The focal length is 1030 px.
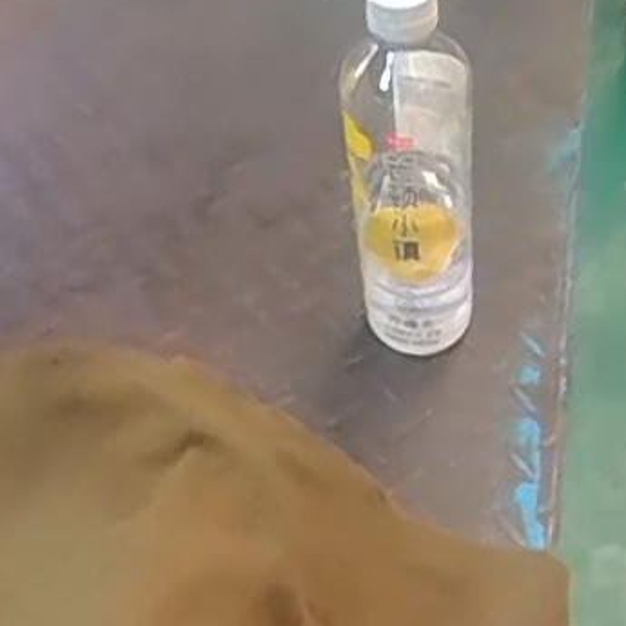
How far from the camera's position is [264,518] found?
382 mm

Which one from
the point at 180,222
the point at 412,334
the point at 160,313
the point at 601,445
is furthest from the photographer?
the point at 601,445

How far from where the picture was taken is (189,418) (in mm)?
379

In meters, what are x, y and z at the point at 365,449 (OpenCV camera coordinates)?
(0.028, 0.071, 0.538)

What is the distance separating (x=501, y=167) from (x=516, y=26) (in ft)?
0.527

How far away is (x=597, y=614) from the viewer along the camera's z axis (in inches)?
44.79

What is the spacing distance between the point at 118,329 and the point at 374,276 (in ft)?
0.526

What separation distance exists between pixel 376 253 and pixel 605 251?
1123 millimetres

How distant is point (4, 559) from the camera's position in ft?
1.173

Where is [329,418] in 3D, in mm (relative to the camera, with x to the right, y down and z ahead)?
(9, 56, 552)

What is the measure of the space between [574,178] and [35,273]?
0.352m

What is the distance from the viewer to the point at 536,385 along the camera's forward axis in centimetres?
54.8

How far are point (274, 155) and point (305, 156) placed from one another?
0.070 feet

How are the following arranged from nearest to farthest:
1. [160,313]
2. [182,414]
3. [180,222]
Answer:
[182,414]
[160,313]
[180,222]

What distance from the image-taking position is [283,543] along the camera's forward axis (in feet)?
1.278

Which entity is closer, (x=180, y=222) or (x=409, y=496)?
(x=409, y=496)

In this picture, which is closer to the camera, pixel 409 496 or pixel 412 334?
pixel 409 496

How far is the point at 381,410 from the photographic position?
553mm

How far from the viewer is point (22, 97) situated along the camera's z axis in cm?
80.2

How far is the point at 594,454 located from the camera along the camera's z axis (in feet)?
4.180

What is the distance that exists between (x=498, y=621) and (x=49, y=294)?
1.141ft

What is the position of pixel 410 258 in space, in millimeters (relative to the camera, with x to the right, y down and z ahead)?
(49, -27, 514)

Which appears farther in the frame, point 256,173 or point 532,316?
point 256,173
